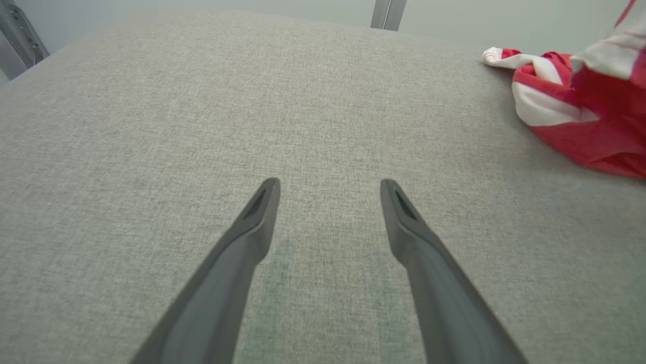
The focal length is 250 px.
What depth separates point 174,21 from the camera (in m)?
0.29

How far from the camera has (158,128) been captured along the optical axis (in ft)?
0.56

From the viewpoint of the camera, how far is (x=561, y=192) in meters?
0.17

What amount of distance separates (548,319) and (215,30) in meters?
0.38

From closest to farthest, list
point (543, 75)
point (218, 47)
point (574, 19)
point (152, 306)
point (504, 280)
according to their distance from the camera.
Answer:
point (152, 306) < point (504, 280) < point (543, 75) < point (218, 47) < point (574, 19)

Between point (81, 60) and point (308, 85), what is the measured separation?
0.739 feet

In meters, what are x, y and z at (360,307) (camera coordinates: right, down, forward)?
(0.018, 0.060, 0.122)

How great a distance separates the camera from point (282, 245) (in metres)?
0.13

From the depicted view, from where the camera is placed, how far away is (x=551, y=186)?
17.5 centimetres

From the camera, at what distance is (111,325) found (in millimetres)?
107

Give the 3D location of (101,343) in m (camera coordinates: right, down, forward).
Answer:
(-0.094, 0.069, 0.103)

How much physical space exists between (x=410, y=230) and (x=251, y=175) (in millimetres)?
108

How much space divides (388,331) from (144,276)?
118 millimetres

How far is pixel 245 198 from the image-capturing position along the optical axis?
0.480 feet

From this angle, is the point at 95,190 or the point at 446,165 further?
the point at 446,165

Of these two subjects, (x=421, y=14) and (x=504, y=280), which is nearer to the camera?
(x=504, y=280)

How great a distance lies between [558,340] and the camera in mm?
123

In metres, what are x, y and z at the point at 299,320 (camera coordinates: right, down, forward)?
(-0.011, 0.063, 0.117)

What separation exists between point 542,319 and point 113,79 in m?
0.34

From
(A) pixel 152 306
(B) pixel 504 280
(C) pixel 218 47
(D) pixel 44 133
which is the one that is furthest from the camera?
(C) pixel 218 47

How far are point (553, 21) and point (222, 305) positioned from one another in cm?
91.5

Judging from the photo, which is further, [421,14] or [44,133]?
[421,14]

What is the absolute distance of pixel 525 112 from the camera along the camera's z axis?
20.5 cm
